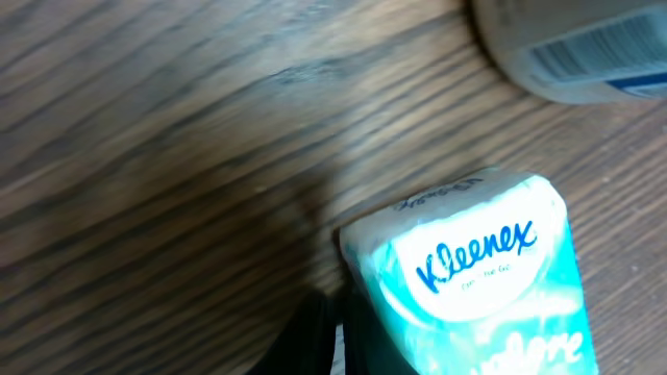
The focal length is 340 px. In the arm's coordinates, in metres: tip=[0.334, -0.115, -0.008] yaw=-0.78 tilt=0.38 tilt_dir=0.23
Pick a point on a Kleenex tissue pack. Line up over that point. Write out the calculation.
Kleenex tissue pack: at (460, 255)
Going straight down, the gripper lands at: (331, 308)
Gap right in the image ≈ 0.025 m
Gap up in the image ≈ 0.020 m
Image right, in the arm's axes = (cos(yaw), sin(yaw)) = (cos(-0.78), sin(-0.78)) = (0.711, -0.703)
Image up, in the arm's axes = (-sin(yaw), cos(yaw)) = (0.703, 0.711)
Move = gap right · image right + gap up · image up = 0.025 · (0.711, -0.703) + 0.020 · (0.703, 0.711) = (0.032, -0.003) m
New position = tip + move = (0.334, -0.115) + (0.032, -0.003) = (0.366, -0.118) m
Distance to move = √(0.032² + (-0.003)²) = 0.032 m
Already lined up (within 0.02 m)? 0.032 ≥ 0.02, so no
